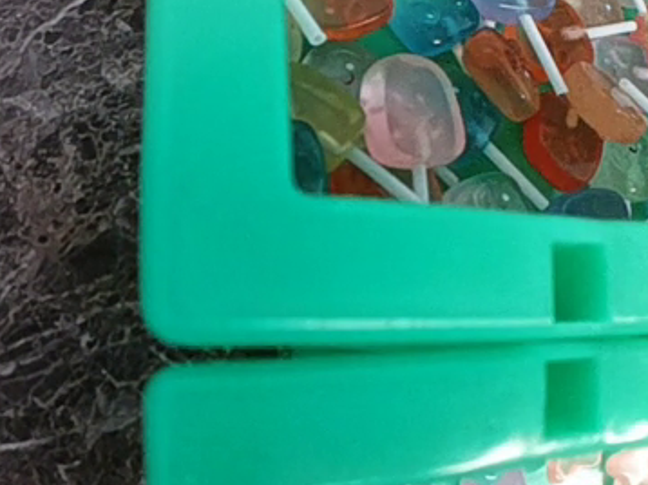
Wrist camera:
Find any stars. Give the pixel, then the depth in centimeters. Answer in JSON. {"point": null, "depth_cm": null}
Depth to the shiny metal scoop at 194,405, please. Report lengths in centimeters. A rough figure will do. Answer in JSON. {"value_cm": null}
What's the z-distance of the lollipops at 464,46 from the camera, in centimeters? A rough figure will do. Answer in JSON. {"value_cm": 13}
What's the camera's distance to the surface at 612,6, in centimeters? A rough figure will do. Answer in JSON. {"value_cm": 15}
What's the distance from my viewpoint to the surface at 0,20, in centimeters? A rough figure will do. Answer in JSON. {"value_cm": 13}
